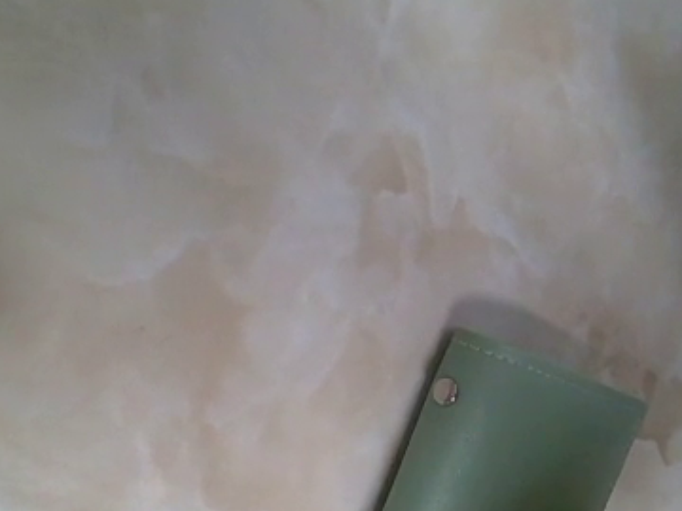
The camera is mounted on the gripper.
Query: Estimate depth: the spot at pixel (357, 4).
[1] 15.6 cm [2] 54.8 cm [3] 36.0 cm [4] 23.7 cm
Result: 1
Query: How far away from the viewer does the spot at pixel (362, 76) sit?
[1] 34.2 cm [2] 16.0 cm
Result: 2
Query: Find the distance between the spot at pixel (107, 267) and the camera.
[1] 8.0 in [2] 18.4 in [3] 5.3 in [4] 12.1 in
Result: 3
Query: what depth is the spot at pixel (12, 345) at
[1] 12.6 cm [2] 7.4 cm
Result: 1
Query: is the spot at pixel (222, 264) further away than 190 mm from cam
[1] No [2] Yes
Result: 1
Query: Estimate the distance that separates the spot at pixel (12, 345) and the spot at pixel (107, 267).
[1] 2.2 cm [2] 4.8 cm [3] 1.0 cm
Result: 1
